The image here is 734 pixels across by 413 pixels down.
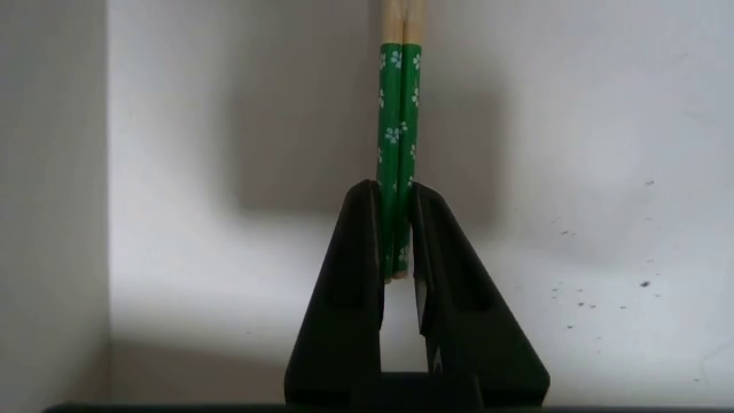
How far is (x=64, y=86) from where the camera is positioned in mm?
110

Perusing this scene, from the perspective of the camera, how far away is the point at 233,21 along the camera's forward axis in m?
0.123

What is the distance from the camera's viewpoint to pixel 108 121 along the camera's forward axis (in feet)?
0.422

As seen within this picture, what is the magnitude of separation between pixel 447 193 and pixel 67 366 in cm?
15.1

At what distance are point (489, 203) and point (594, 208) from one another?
0.040 meters

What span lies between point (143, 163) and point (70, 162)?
2.1 cm

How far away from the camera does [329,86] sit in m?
0.129

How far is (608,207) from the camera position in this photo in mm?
141

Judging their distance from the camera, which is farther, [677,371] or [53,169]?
[677,371]

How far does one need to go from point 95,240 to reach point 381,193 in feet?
0.341

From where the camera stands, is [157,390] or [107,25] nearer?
[107,25]

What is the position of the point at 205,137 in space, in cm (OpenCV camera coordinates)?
(-5.6, -2.4, 13.2)

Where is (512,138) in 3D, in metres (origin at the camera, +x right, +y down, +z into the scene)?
(0.053, -0.024, 0.134)

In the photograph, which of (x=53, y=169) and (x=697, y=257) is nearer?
(x=53, y=169)

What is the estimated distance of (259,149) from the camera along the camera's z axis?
13.4cm

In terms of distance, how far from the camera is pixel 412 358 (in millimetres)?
154

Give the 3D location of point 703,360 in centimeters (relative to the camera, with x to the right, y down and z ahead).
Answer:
(14.3, 6.6, 15.7)

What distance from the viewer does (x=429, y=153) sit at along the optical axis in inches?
5.30

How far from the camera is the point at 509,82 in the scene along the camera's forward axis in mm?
130

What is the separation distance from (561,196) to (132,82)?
0.158 meters

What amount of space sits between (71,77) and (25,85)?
15 millimetres
